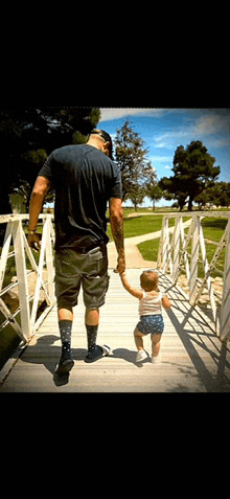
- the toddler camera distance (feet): 7.5
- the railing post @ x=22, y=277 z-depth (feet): 8.4
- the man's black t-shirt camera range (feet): 6.7
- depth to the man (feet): 6.9
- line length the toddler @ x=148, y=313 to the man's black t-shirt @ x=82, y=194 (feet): 3.2
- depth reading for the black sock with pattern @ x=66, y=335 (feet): 7.2
